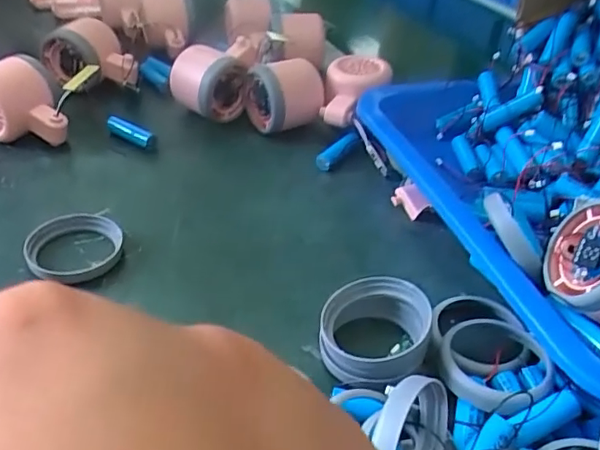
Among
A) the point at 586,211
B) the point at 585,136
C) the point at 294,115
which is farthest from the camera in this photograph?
the point at 294,115

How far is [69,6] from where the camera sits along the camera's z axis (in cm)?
75.9

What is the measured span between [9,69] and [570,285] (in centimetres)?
43.3

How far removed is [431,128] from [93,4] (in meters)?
0.48

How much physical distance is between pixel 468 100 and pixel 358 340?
25.7cm

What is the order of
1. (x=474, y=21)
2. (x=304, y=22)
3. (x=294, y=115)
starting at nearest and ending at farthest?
(x=294, y=115), (x=304, y=22), (x=474, y=21)

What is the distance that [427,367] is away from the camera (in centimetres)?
34.7

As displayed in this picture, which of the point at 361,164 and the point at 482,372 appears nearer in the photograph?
the point at 482,372

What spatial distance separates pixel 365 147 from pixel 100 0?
0.42 m

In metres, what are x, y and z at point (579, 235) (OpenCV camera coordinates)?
(0.148, 0.006, 0.301)

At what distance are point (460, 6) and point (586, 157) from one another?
0.74 metres

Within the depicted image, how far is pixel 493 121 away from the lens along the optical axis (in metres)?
0.46

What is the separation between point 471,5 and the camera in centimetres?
106.6

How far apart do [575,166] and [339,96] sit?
200 millimetres

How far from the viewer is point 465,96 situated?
495mm

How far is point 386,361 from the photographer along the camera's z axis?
35.2 cm

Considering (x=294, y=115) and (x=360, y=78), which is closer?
(x=360, y=78)

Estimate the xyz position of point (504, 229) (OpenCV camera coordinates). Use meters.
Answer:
(0.117, 0.002, 0.325)

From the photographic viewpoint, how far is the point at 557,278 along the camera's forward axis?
30.0 cm

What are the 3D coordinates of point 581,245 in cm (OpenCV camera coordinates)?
(14.6, 1.0, 29.5)

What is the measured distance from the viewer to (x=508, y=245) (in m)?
0.32

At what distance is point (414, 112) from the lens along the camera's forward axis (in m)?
0.48

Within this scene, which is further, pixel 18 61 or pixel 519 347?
pixel 18 61
